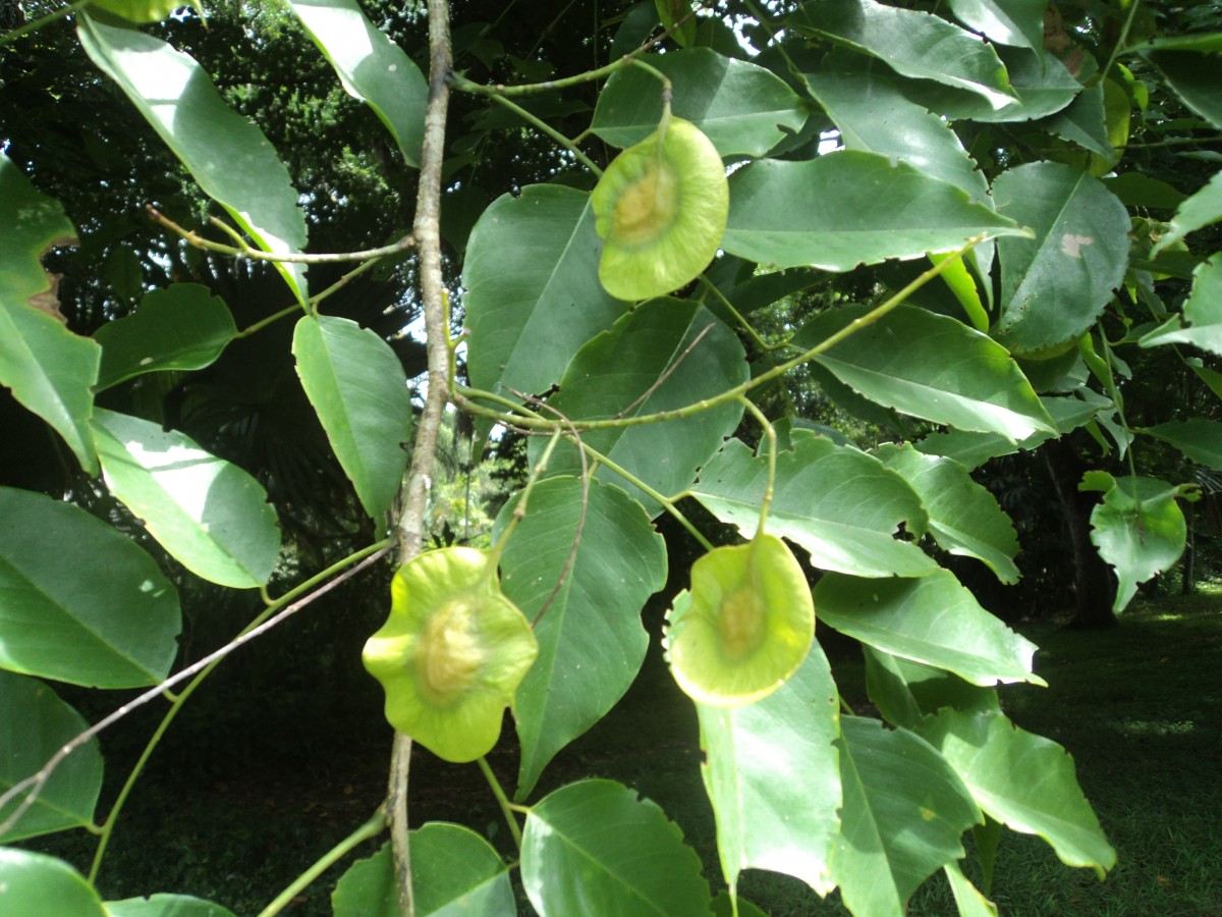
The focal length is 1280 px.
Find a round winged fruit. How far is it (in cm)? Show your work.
Location: (451, 653)
Edge pixels: (451, 548), (451, 760)
Apparent size = 760 - 548 = 212 px
Real size ~ 5.0 cm
Distance = focal length * real size / apparent size = 1280 * 5.0 / 212 = 30.2 cm
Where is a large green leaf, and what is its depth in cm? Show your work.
Location: (576, 609)
Edge pixels: (523, 797), (594, 482)
Apparent size = sqrt((594 - 523)**2 + (797 - 482)**2) = 323 px
Real size ~ 9.3 cm
Distance = focal length * real size / apparent size = 1280 * 9.3 / 323 = 36.9 cm
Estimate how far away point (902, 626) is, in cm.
41.3
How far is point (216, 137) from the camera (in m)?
0.393
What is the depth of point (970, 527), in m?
0.469
